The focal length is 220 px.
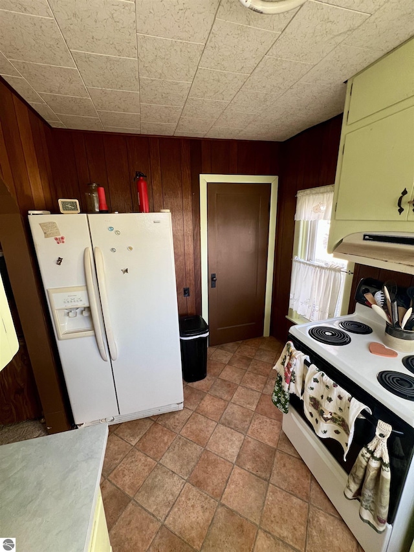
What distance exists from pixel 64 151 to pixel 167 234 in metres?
1.49

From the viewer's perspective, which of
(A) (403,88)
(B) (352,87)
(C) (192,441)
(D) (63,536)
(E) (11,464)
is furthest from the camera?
(C) (192,441)

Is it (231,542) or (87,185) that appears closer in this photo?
(231,542)

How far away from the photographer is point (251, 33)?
107 cm

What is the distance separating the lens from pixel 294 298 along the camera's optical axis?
2.71 metres

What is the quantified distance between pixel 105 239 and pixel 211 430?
5.88 feet

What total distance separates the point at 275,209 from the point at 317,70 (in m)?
1.61

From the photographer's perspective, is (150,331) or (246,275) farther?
(246,275)

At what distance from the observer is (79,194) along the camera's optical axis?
233 centimetres

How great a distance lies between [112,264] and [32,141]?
4.00ft

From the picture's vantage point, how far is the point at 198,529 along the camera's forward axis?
4.28 ft

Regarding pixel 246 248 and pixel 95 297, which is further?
pixel 246 248

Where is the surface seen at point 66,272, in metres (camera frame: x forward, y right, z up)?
(1.63, -1.02, 0.02)

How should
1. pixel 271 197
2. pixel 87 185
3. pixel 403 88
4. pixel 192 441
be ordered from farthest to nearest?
pixel 271 197 → pixel 87 185 → pixel 192 441 → pixel 403 88

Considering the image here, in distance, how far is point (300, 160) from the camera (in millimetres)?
2441

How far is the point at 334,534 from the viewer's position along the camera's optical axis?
1.26m

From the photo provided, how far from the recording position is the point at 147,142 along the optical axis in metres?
2.38

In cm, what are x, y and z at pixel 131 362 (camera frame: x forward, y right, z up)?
(190, -64, -73)

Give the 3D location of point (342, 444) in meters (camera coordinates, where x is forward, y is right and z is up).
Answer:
(1.13, 0.68, -0.85)

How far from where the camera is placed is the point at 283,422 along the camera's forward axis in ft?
6.04

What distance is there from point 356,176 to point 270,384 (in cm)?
207

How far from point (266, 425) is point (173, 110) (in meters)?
2.77

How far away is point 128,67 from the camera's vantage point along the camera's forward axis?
1.31m
